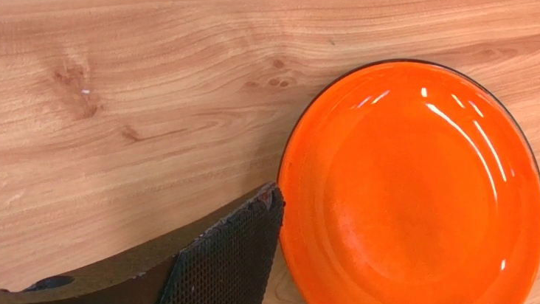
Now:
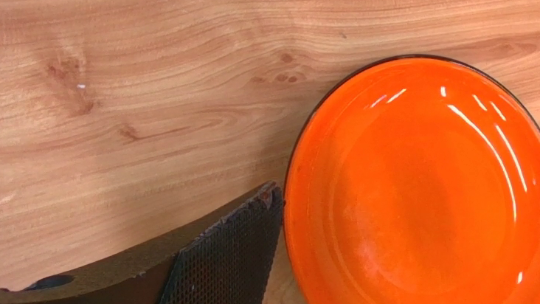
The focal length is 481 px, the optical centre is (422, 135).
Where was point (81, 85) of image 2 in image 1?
[85, 90]
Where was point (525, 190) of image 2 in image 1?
[506, 185]
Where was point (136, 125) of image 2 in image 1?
[136, 127]
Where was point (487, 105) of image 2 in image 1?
[466, 105]
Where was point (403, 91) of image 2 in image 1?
[386, 92]
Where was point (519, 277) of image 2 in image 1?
[502, 266]
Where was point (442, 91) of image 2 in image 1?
[423, 92]
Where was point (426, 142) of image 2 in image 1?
[411, 141]
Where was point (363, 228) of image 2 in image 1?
[352, 222]
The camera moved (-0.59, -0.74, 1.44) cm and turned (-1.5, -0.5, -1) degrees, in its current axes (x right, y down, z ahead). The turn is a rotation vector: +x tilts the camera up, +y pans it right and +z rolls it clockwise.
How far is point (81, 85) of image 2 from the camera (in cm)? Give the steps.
In image 1: (85, 90)
Lens distortion: small
With the camera's turn undone = (85, 90) rotated by (1.5, 0.5, 1) degrees = (91, 72)
Parallax in y = 72 - 85 = -13 px
Pixels from centre = 72 - 135 = -63 px
Depth = (focal length * move down - pixels from centre * move ahead) / parallax = (481 * (-0.74) - (-63) * 1.44) / (-13) = (-355.94 - (-90.72)) / (-13) = -265.22 / (-13) = 20.4 cm
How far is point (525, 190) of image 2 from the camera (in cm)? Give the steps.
In image 1: (506, 185)
Lens distortion: small
With the camera's turn undone = (506, 185) rotated by (1.5, 0.5, 1) degrees = (509, 174)
Parallax in x = 509 - 525 = -16 px
Pixels from centre = 509 - 422 = 87 px
Depth = (focal length * move right - pixels from centre * move ahead) / parallax = (481 * (-0.59) - 87 * 1.44) / (-16) = (-283.79 - 125.28) / (-16) = -409.07 / (-16) = 25.6 cm
